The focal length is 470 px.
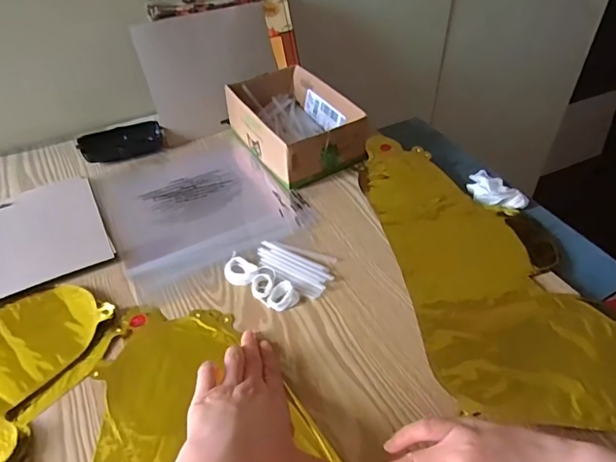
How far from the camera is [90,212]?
59.3 centimetres

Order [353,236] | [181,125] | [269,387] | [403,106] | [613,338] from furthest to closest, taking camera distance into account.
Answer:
[403,106] > [181,125] > [353,236] > [613,338] > [269,387]

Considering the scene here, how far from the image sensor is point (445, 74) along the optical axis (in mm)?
1806

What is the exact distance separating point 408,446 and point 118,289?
33.5 cm

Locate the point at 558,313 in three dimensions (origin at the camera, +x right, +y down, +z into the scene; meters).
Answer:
(0.250, 0.083, 0.461)

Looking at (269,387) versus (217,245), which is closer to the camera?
(269,387)

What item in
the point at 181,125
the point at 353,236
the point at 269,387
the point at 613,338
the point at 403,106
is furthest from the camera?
the point at 403,106

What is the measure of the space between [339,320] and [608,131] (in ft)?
6.76

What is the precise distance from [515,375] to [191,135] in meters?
0.54

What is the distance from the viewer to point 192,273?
521 mm

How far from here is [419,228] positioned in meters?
0.55

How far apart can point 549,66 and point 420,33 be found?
79.3cm

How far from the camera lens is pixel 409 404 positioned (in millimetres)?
402

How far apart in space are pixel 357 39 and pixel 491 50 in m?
0.96

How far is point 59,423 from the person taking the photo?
403 mm

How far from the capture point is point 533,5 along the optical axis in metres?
1.54

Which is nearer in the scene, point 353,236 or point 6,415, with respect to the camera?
point 6,415

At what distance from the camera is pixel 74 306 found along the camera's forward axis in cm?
48.3

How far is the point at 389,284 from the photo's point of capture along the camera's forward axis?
1.628 ft

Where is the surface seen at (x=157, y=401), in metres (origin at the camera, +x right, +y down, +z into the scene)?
(-0.129, 0.146, 0.409)

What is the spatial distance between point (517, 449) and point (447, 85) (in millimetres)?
1697

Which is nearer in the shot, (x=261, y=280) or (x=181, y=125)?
(x=261, y=280)

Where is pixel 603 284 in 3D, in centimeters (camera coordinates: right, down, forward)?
(33.3, 6.0, 52.0)
